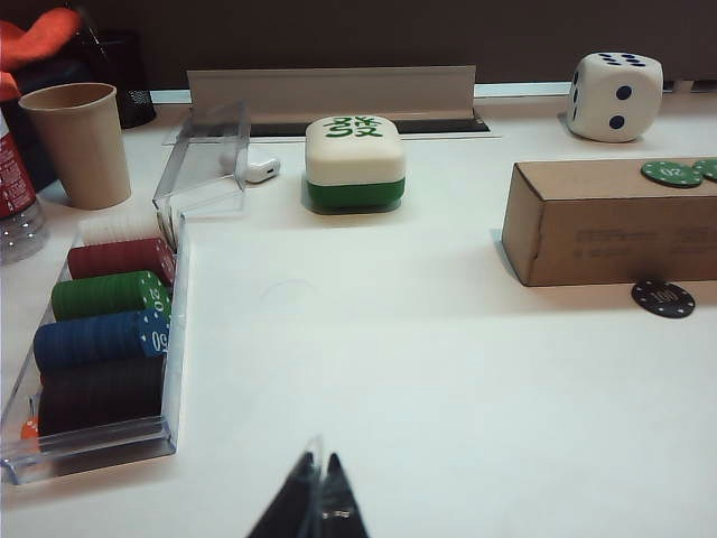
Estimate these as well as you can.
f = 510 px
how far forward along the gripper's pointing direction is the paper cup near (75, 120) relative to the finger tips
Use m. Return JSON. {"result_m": 0.345}
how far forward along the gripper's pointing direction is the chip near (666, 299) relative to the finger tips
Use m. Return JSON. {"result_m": 0.227}
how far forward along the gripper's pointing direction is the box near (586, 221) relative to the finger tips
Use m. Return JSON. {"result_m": 0.241}
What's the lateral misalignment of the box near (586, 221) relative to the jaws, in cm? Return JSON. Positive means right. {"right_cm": 14.8}
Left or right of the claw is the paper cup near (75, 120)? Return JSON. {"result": "left"}
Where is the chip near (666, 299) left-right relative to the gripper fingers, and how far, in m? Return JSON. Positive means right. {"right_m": 0.206}
